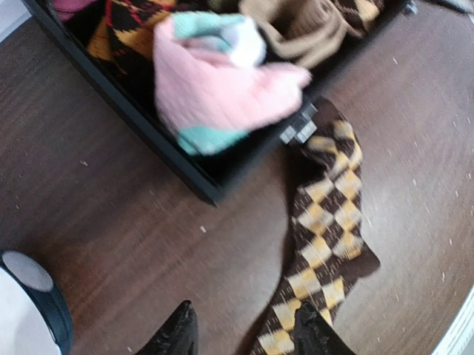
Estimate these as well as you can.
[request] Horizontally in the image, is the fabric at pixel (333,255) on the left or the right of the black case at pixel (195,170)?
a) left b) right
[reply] b
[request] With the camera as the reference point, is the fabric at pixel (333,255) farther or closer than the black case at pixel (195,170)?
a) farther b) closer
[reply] a
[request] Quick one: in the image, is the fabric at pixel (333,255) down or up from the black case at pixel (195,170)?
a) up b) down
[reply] b
